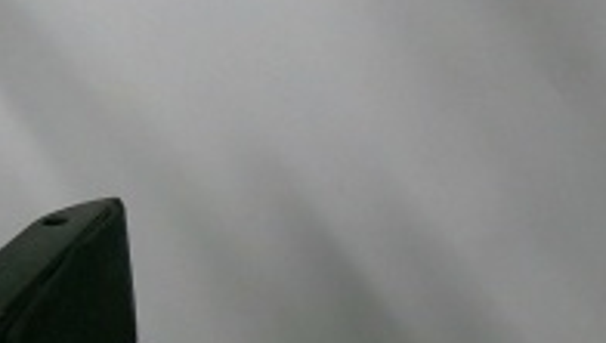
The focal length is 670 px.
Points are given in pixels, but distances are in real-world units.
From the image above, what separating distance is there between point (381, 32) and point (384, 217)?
41 mm

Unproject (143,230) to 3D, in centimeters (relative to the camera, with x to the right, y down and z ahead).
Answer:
(-3.5, 1.3, 15.1)

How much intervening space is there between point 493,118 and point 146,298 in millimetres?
87

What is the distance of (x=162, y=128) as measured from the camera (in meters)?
0.152

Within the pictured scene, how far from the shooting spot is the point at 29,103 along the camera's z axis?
0.154 m

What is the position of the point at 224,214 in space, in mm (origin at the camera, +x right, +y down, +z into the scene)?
(-17, 10, 150)

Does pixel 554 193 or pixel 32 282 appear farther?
pixel 554 193

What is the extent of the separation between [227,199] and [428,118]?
48mm

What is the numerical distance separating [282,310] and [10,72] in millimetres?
81

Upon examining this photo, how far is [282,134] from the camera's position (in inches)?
5.93

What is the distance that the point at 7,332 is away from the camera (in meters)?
0.068

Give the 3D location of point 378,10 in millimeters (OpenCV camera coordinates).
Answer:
(17, -36, 151)

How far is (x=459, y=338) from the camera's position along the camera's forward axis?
0.145 meters

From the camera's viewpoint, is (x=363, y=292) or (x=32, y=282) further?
(x=363, y=292)

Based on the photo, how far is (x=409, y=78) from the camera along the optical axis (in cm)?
14.9

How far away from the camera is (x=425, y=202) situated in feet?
0.484

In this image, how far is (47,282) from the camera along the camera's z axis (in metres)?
0.076

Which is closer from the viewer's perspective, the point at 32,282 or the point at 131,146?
the point at 32,282

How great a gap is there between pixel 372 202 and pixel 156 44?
0.060 m

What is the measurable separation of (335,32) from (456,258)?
0.186 ft

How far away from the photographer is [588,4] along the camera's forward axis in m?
0.148
